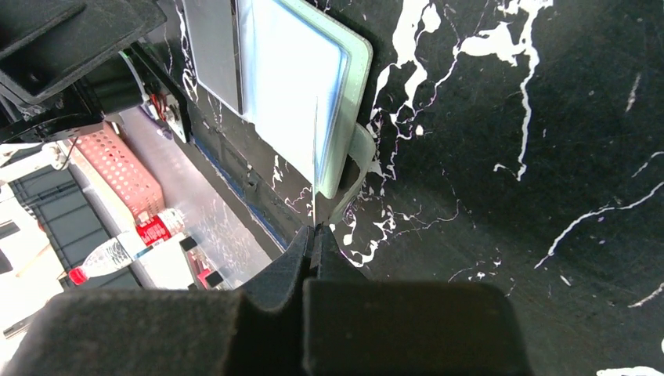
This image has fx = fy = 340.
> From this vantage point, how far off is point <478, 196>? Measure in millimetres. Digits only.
137
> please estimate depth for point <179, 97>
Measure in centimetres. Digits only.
35.7
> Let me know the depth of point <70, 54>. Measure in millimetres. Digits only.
174
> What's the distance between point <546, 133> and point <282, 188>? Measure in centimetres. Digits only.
19.8
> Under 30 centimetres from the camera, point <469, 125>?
Yes
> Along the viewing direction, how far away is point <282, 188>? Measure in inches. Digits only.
10.7
